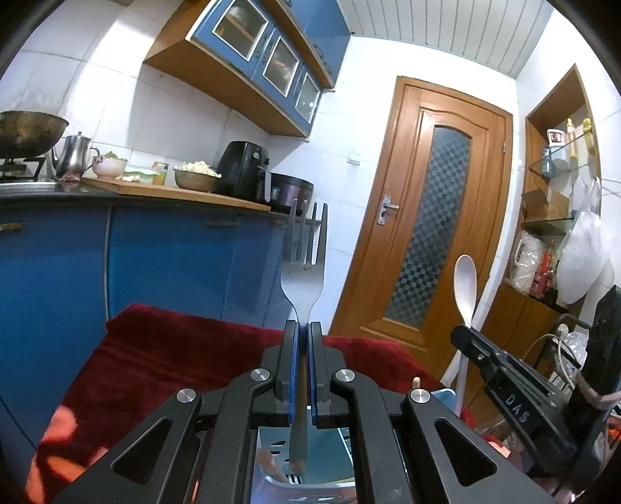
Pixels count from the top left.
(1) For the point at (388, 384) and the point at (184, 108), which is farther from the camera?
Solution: the point at (184, 108)
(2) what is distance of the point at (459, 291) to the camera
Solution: around 6.9 in
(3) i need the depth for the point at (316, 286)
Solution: around 5.1 in
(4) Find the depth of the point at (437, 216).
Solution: around 49.2 in
